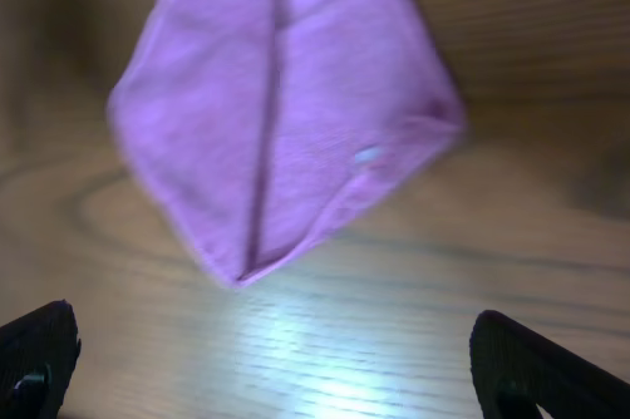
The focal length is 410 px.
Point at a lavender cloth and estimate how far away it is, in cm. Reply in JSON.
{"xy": [284, 103], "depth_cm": 24.1}
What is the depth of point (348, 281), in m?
0.228
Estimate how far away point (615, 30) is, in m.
0.184
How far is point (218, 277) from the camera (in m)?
0.259
